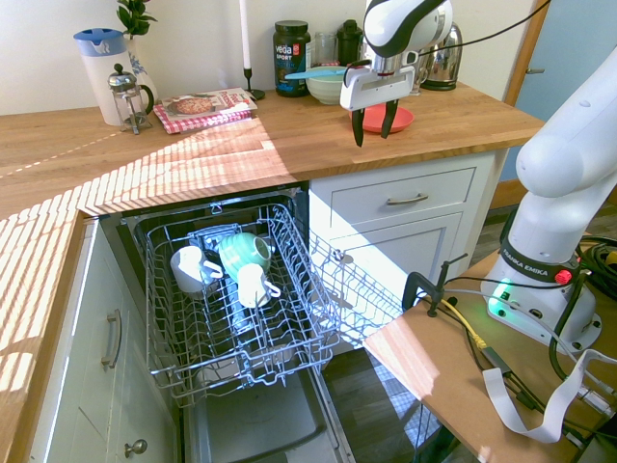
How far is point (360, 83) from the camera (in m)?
0.777
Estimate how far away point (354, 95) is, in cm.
78.5
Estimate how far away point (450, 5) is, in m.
0.671
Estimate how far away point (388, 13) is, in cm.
60.9
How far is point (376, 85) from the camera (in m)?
0.811
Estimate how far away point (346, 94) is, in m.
0.786
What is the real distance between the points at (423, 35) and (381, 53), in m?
0.079
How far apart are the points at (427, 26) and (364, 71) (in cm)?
16.7
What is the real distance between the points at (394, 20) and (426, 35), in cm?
8.3
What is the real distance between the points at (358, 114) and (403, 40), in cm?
22.0
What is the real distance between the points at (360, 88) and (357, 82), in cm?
1.7
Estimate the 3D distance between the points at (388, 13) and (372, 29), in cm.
3.7
